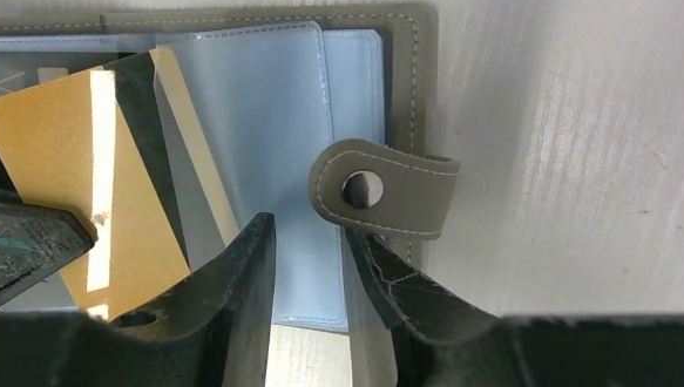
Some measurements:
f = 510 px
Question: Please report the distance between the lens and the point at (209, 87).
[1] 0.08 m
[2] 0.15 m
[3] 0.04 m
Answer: 2

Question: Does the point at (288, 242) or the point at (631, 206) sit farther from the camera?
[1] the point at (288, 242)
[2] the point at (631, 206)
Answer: 1

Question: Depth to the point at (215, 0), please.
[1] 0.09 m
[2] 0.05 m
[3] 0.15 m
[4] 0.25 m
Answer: 3

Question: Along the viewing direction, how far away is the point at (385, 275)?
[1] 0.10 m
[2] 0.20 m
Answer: 1

